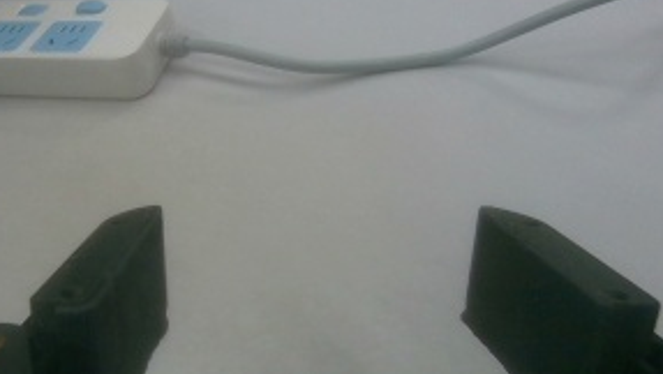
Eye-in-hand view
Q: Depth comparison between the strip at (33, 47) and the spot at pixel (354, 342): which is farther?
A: The strip at (33, 47).
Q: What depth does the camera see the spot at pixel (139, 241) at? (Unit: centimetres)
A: 8 cm.
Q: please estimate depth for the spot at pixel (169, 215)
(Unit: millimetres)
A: 218 mm.
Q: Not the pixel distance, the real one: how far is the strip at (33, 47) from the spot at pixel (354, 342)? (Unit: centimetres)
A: 24 cm.
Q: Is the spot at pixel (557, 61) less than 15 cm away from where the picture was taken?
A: No.
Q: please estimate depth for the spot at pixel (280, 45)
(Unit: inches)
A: 12 in.
